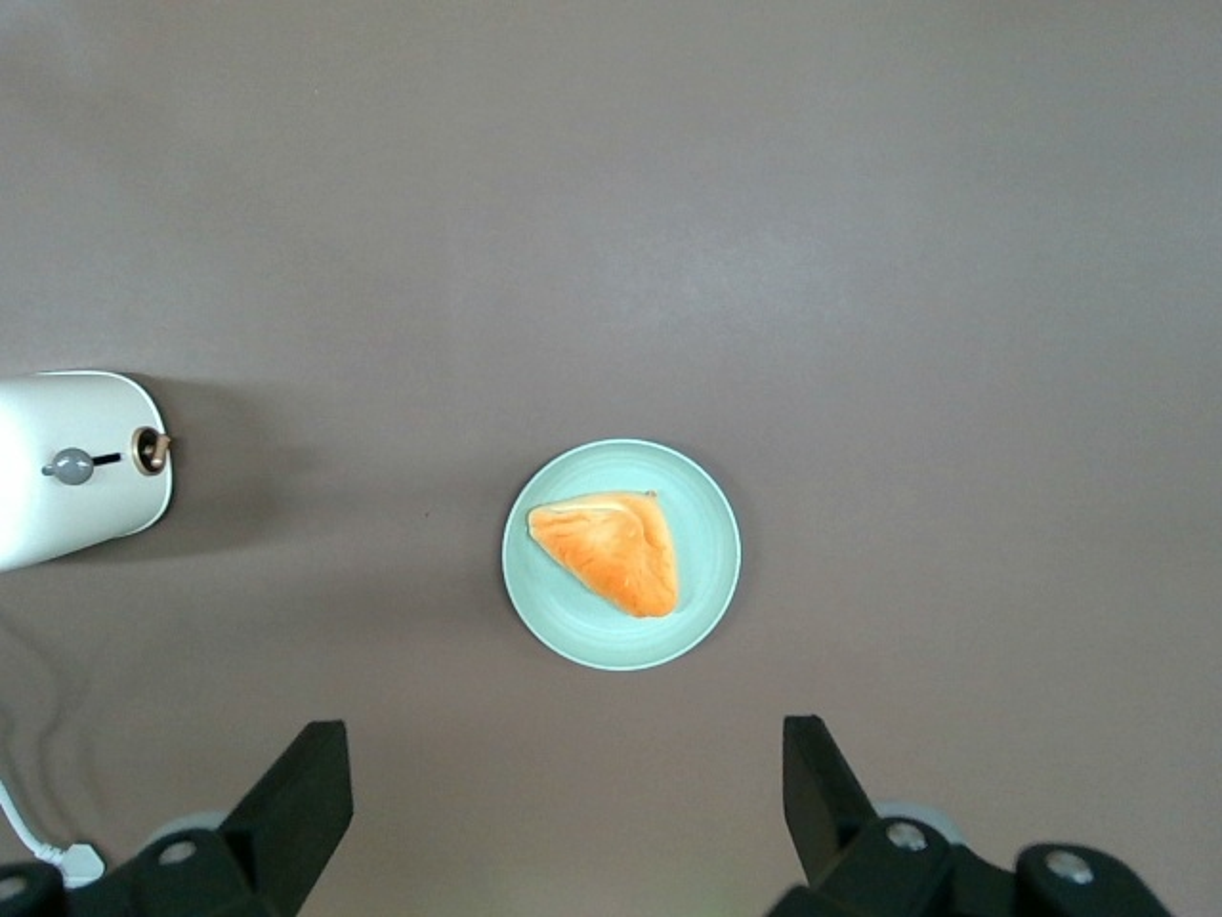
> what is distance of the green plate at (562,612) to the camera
Roughly 62.9 centimeters from the viewpoint.
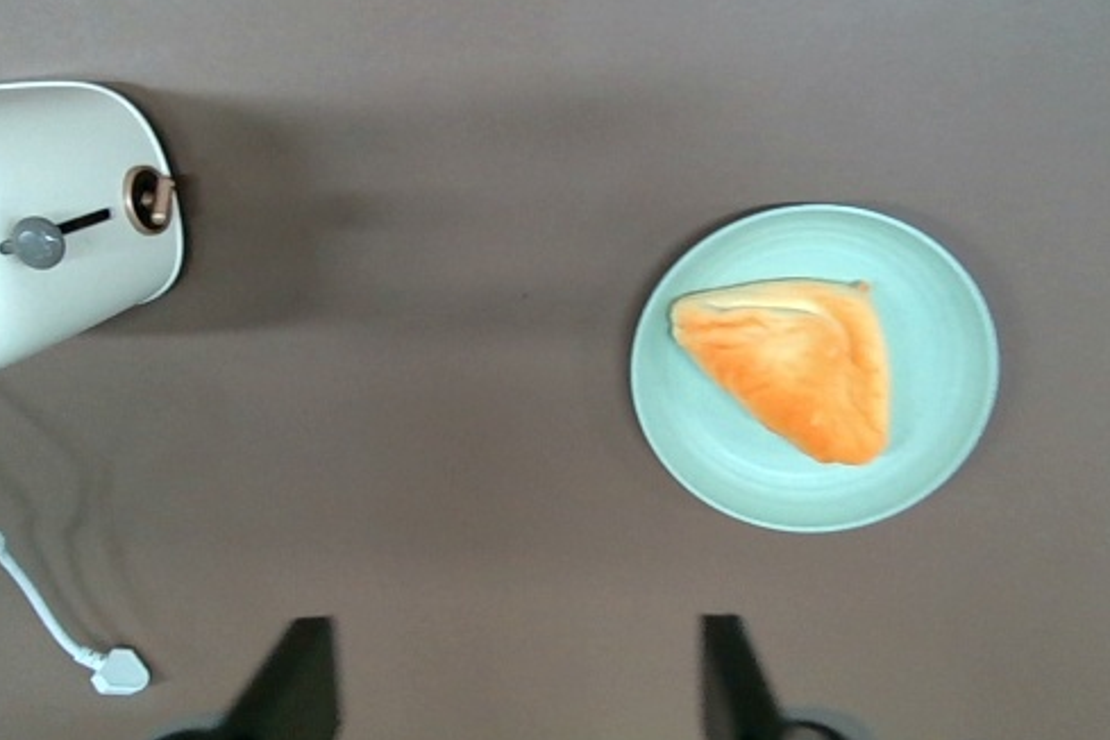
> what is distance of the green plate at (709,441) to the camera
Roughly 52.1 centimeters from the viewpoint.
